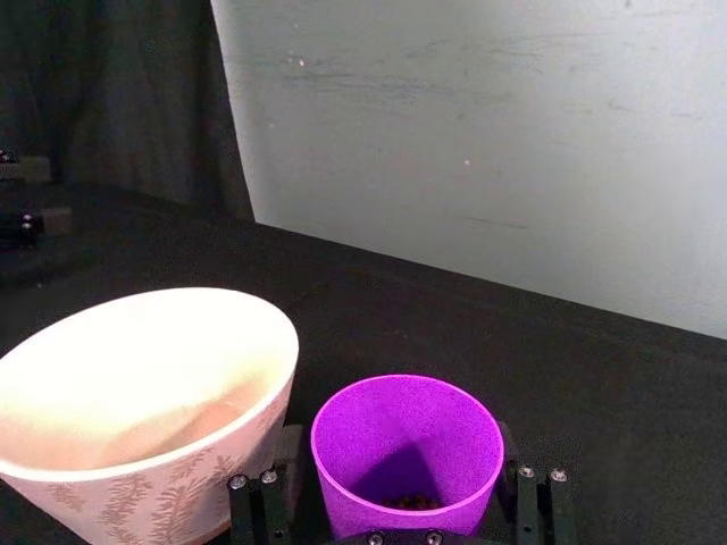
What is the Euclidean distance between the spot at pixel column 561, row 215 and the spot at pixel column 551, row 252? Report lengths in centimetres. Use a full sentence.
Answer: The distance of the spot at pixel column 561, row 215 from the spot at pixel column 551, row 252 is about 6.1 cm.
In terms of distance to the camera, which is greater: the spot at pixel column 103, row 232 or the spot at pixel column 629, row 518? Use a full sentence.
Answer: Of the spot at pixel column 103, row 232 and the spot at pixel column 629, row 518, the more remote from the camera is the spot at pixel column 103, row 232.
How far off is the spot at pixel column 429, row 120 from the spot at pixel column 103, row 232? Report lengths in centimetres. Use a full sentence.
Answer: The spot at pixel column 103, row 232 and the spot at pixel column 429, row 120 are 49.0 cm apart.
